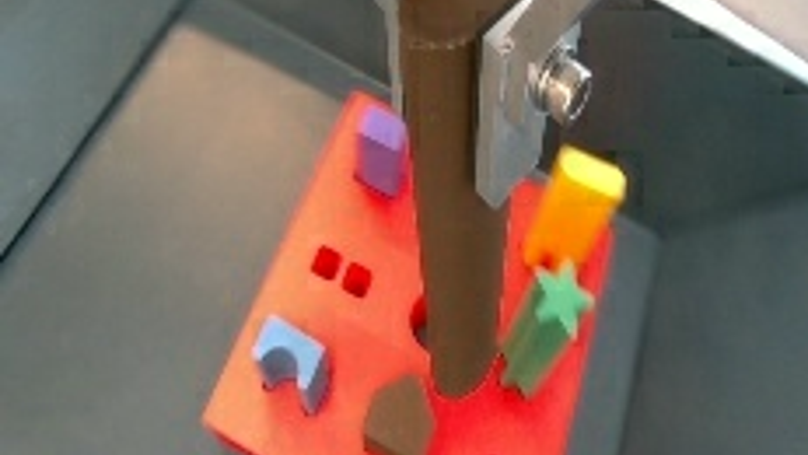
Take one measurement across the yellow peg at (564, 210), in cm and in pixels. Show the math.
Physical size ≈ 4.0 cm
Edges: (543, 203), (602, 225)
Apparent size = √((602 - 543)² + (225 - 203)²) = 63 px
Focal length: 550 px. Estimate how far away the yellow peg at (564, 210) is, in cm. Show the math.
Distance = focal length · physical size / apparent size = 550 · 4.0 / 63 = 34.9 cm
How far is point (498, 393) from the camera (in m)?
0.39
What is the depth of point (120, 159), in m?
0.47
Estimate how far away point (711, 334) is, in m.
0.42
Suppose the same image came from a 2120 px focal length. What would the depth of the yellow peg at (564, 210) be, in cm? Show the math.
Distance = focal length · physical size / apparent size = 2120 · 4.0 / 63 = 134.6 cm
